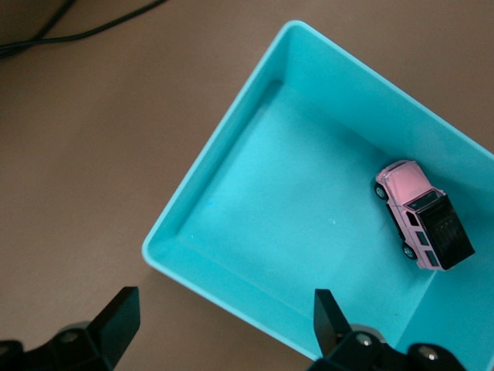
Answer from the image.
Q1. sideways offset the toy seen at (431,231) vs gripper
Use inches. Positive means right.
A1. 7.0

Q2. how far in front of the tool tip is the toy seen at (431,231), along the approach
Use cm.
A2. 10.8

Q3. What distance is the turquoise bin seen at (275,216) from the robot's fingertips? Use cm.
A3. 15.6

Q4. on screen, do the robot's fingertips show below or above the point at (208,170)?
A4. below

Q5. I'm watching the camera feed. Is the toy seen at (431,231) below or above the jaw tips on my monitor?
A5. above

